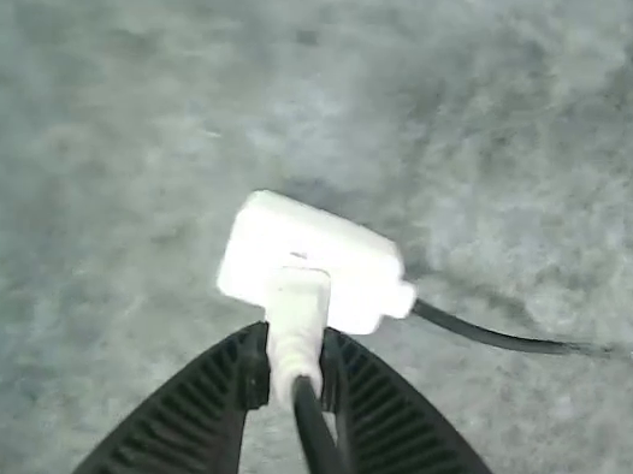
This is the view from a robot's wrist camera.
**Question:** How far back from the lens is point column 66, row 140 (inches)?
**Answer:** Around 6.6 in.

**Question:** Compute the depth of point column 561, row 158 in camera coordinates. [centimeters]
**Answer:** I'd say 16.3 cm.

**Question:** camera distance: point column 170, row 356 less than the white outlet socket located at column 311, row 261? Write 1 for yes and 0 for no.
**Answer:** 0

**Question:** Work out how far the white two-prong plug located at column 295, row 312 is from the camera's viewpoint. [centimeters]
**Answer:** It's 13.4 cm away.

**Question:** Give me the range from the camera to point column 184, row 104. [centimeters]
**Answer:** Its depth is about 16.2 cm.

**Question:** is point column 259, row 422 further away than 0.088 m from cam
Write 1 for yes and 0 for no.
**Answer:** 1

